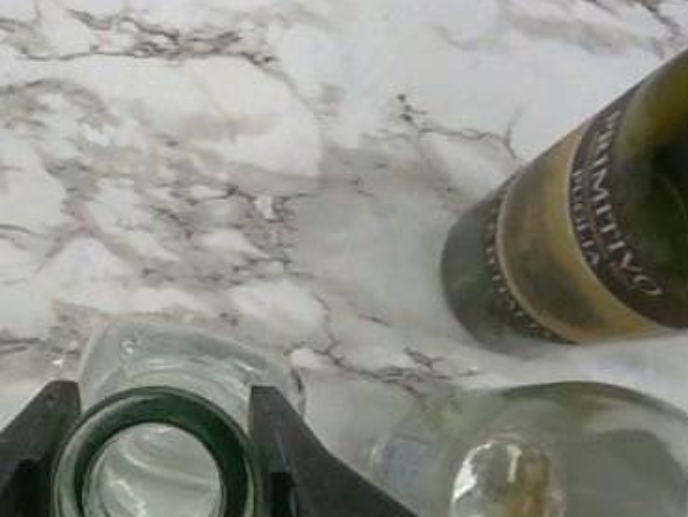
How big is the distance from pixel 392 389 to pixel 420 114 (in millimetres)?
130

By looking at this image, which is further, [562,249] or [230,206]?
[230,206]

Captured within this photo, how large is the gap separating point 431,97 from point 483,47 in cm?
3.6

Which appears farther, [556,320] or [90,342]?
[90,342]

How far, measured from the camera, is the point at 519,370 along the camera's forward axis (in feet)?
1.271

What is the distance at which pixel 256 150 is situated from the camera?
1.264 ft

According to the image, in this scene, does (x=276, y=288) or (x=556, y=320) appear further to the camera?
(x=276, y=288)

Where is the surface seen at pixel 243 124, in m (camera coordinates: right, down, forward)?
(-0.049, -0.064, 0.386)

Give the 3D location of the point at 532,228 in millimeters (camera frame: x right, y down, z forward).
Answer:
(58, -9, 274)

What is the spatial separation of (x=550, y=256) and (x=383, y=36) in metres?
0.183

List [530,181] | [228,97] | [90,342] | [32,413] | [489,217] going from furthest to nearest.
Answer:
[228,97]
[90,342]
[489,217]
[530,181]
[32,413]

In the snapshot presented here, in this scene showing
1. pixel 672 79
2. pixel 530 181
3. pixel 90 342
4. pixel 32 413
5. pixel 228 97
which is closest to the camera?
pixel 32 413

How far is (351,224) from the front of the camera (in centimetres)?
38.6

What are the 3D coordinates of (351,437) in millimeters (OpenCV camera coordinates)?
(2, 81, 370)

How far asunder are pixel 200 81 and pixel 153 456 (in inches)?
11.68

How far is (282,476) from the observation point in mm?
99

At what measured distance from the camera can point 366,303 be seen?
15.02 inches

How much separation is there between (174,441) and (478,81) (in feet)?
1.063

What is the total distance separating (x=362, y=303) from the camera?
381mm

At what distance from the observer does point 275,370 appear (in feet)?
1.154

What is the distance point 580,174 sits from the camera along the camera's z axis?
24.2 centimetres

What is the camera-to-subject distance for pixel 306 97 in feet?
1.291

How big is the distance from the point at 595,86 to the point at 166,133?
206 millimetres
